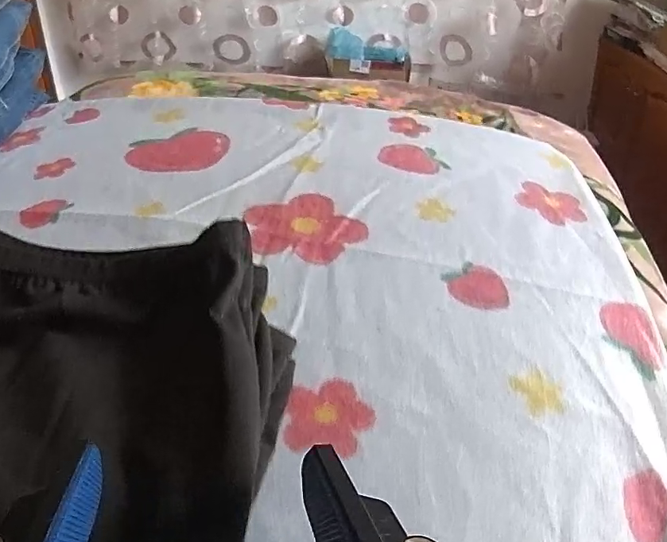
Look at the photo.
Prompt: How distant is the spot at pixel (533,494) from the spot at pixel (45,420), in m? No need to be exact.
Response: Approximately 0.18 meters.

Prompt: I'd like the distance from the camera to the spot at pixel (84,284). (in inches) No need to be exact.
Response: About 7 inches.

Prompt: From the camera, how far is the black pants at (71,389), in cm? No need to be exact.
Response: Close to 16 centimeters.

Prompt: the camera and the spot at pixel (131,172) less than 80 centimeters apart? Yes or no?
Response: Yes.

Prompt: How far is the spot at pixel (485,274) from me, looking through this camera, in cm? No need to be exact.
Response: Somewhere near 25 centimeters.

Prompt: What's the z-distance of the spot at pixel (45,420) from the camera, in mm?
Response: Roughly 147 millimeters from the viewpoint.

